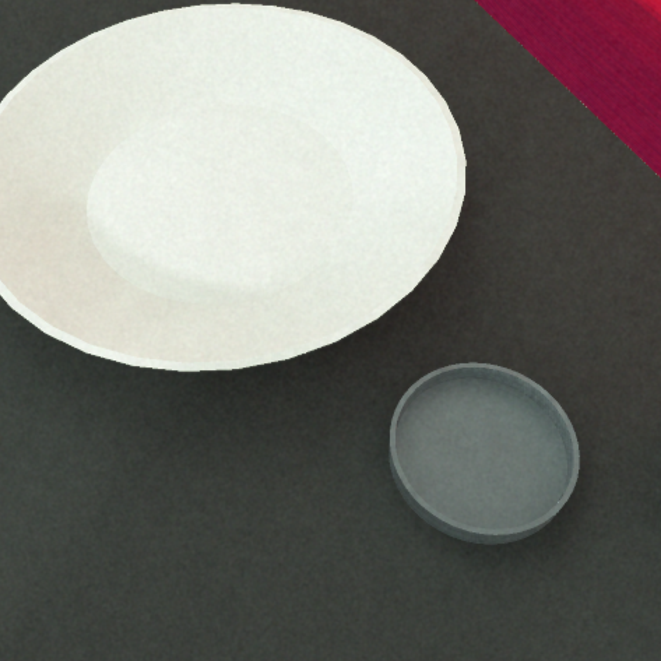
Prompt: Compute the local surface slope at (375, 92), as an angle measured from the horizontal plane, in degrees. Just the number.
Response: 34

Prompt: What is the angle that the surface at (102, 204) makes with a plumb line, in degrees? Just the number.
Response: 90

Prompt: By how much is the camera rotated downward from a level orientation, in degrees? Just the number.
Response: 57

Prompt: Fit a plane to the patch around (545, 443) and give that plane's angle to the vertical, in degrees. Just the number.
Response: 90

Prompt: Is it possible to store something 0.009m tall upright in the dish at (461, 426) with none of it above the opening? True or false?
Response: false

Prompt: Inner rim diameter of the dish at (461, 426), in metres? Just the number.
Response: 0.053

